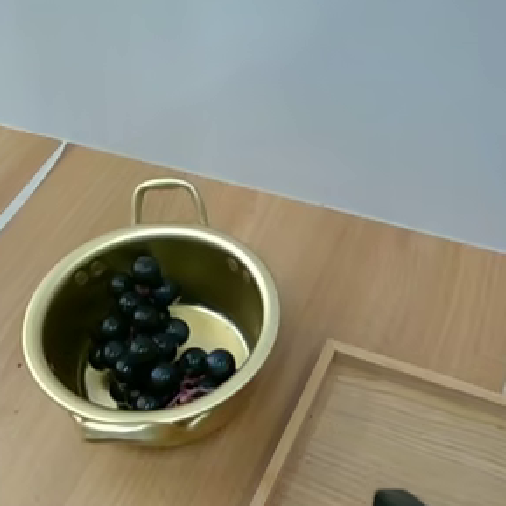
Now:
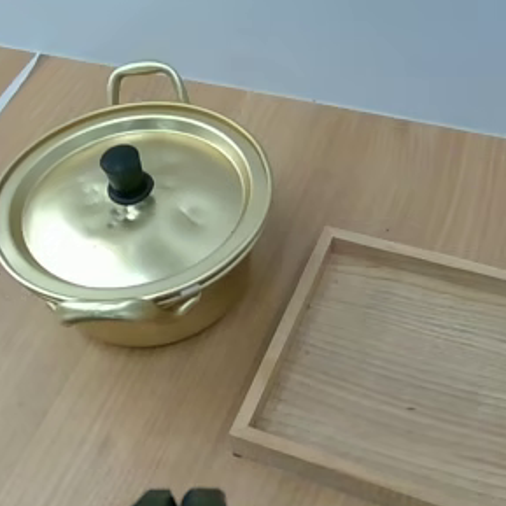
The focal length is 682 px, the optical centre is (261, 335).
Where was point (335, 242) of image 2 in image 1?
[337, 355]
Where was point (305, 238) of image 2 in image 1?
[308, 346]
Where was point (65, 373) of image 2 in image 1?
[80, 469]
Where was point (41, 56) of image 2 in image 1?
[67, 145]
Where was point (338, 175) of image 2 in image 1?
[343, 283]
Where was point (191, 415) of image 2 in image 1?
out of view
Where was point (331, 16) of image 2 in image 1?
[342, 137]
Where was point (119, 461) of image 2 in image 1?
out of view
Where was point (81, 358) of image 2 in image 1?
[95, 454]
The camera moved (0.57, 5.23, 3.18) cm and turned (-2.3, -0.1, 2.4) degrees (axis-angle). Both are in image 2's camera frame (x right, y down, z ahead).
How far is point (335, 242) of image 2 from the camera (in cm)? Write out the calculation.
Same point in image 1: (337, 355)
Lens distortion: small
With the camera's turn undone = (337, 355) rotated by (2.3, 0.1, -2.4) degrees = (338, 324)
Parallax in y = 324 - 242 = 82 px
Pixels from centre = 324 - 335 = -11 px
Depth = (focal length * move down - pixels from centre * move ahead) / parallax = (682 * 5.23 - (-11) * 3.18) / 82 = (3566.86 - (-34.98)) / 82 = 3601.84 / 82 = 43.9 cm
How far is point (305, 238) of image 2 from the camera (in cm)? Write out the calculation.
Same point in image 1: (308, 346)
Lens distortion: small
With the camera's turn undone = (308, 346) rotated by (2.3, 0.1, -2.4) degrees = (309, 317)
Parallax in y = 317 - 238 = 79 px
Pixels from centre = 317 - 335 = -18 px
Depth = (focal length * move down - pixels from centre * move ahead) / parallax = (682 * 5.23 - (-18) * 3.18) / 79 = (3566.86 - (-57.24)) / 79 = 3624.1 / 79 = 45.9 cm
